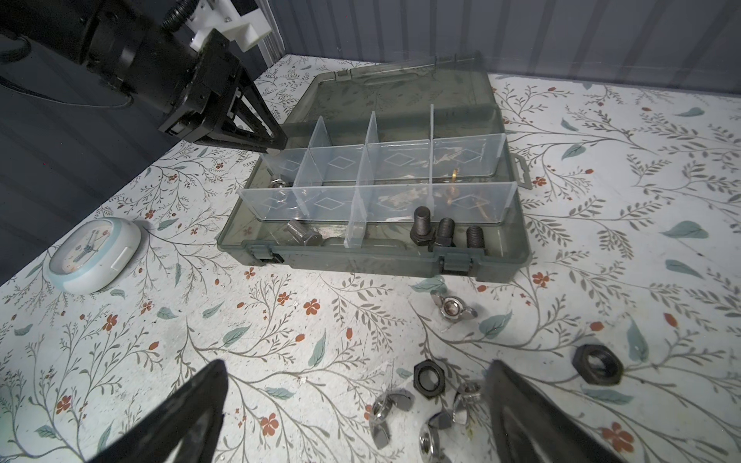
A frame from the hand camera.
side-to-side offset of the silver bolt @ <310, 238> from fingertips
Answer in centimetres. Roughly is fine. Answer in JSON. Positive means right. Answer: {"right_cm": -6}
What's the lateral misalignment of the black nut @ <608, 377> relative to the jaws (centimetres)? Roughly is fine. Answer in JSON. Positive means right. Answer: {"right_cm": 17}
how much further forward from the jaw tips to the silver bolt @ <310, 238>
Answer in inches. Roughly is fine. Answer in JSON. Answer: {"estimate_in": 7}
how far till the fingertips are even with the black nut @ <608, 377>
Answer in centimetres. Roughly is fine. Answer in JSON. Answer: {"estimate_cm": 6}
